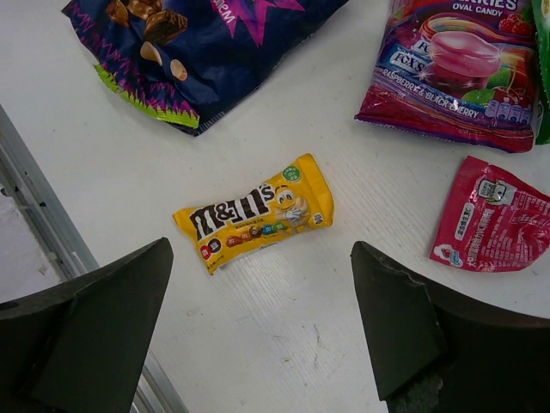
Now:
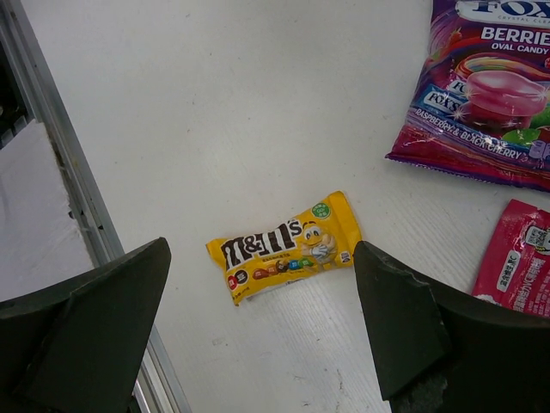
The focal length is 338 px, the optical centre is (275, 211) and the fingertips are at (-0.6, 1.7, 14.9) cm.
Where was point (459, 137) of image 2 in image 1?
[424, 97]
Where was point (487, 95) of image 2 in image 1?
[449, 55]
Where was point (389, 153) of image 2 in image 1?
[357, 114]
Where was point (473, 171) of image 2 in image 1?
[435, 130]
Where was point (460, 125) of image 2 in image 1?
[425, 85]
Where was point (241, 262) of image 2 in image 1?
[213, 231]
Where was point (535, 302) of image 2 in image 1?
[487, 247]
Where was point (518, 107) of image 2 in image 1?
[476, 68]
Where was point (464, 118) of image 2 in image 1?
[428, 78]
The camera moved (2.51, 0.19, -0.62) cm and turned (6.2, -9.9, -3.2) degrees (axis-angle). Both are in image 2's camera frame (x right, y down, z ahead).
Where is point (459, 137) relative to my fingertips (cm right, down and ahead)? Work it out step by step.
In image 1: (424, 97)
Lens distortion: small
Without the rotation = (424, 97) rotated by (-6.2, 9.9, 3.2) degrees = (500, 138)
Disparity in x = 500 - 459 = 41 px
Pixels from centre = 500 - 275 = 225 px
Depth = (focal length * move right - pixels from centre * move ahead) / disparity = (338 * 2.51 - 225 * (-0.62)) / 41 = (848.38 - (-139.5)) / 41 = 987.88 / 41 = 24.1 cm
Right of the camera ~ 13.3 cm
Down from the camera ~ -5.4 cm
From the fingertips = (right, down, depth) - fingertips = (13.3, -5.4, 24.1) - (-0.6, 1.7, 14.9) = (13.9, -7.1, 9.2) cm
Between the fingers? no
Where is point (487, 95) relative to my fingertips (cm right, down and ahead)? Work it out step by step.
In image 1: (449, 55)
Lens distortion: small
Without the rotation = (449, 55) rotated by (-6.2, 9.9, 3.2) degrees = (529, 95)
Disparity in x = 529 - 487 = 42 px
Pixels from centre = 529 - 275 = 254 px
Depth = (focal length * move right - pixels from centre * move ahead) / disparity = (338 * 2.51 - 254 * (-0.62)) / 42 = (848.38 - (-157.48)) / 42 = 1005.86 / 42 = 23.9 cm
Right of the camera ~ 15.3 cm
Down from the camera ~ -8.3 cm
From the fingertips = (right, down, depth) - fingertips = (15.3, -8.3, 23.9) - (-0.6, 1.7, 14.9) = (15.9, -10.0, 9.0) cm
Between the fingers? no
